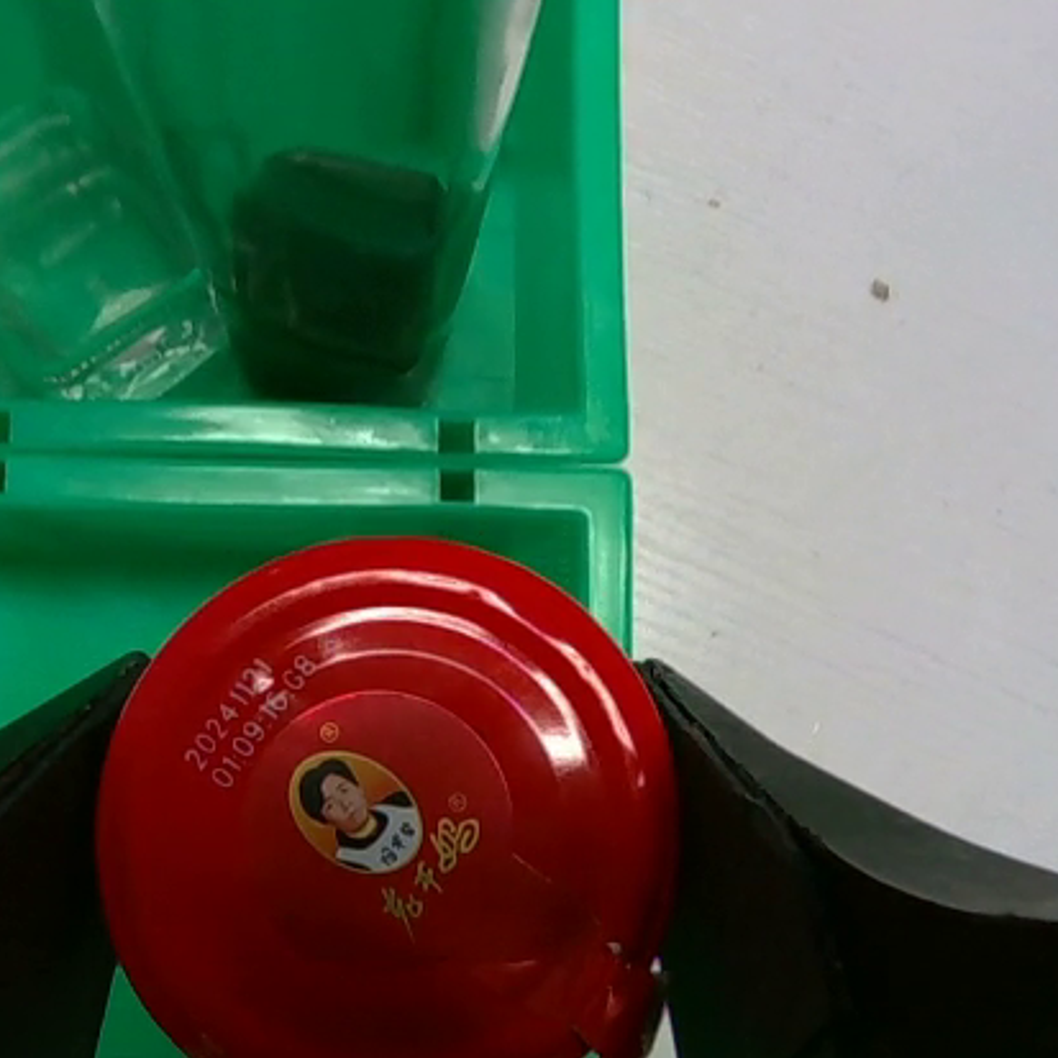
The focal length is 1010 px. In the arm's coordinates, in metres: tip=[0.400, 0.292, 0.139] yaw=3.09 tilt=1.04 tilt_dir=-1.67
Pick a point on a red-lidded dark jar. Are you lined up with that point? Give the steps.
Red-lidded dark jar: pixel (390, 826)
Where the gripper would land, going straight down: (396, 682)
Gap right in the picture ≈ -0.001 m
Gap up in the picture ≈ -0.017 m
Picture right, in the arm's axes = (cos(yaw), sin(yaw)) = (cos(3.09), sin(3.09)) = (-0.999, 0.052)
Picture up, in the arm's axes = (-sin(yaw), cos(yaw)) = (-0.052, -0.999)
Move = gap right × picture right + gap up × picture up = -0.001 × (-0.999, 0.052) + (-0.017) × (-0.052, -0.999) = (0.002, 0.017) m
New position = tip + move = (0.400, 0.292) + (0.002, 0.017) = (0.402, 0.309) m
Length of the move = √(0.002² + 0.017²) = 0.017 m
Lined up (within 0.02 m)? 0.017 < 0.02, so yes
